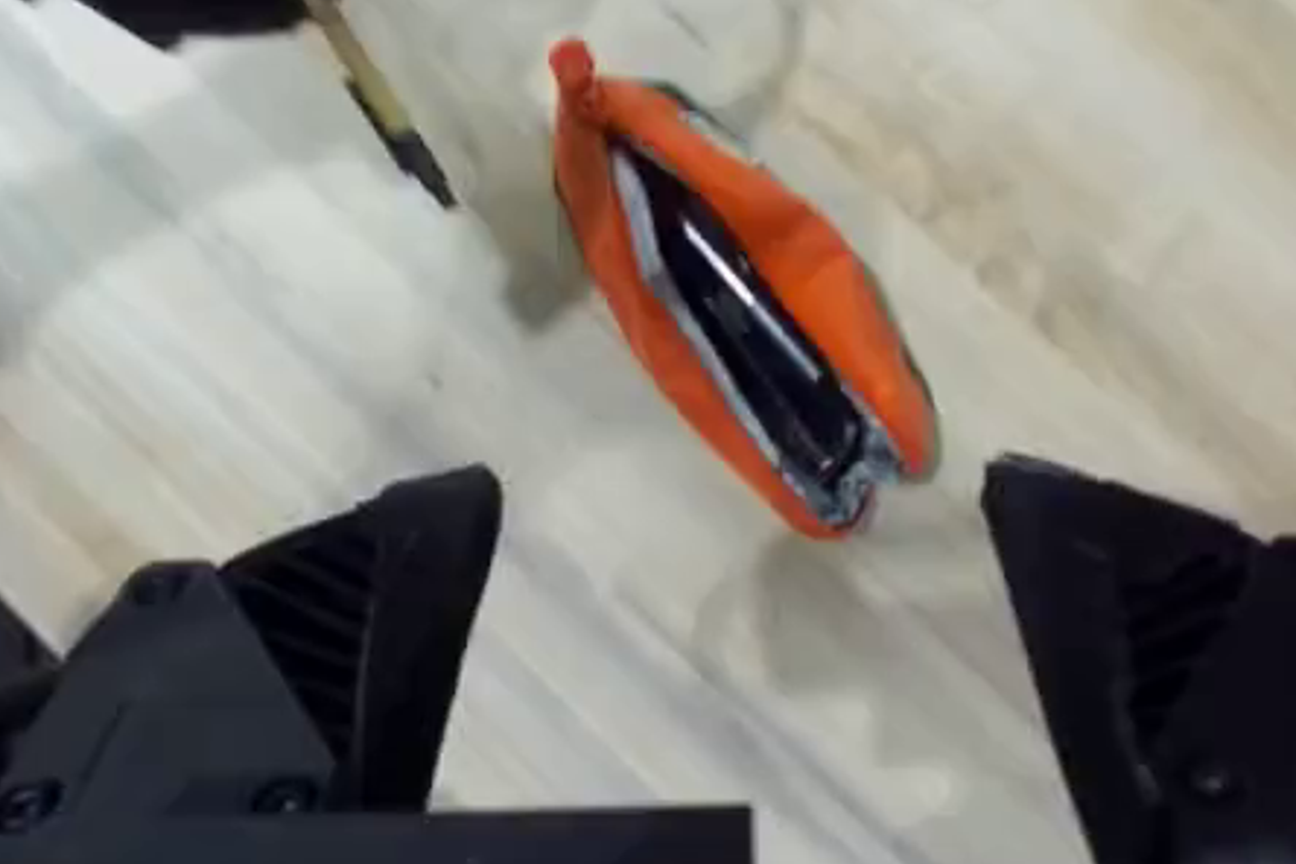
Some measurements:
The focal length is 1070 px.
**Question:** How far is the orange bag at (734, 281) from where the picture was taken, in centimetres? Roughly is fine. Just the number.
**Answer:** 46

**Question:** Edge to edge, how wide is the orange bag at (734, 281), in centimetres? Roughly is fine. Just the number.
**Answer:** 10

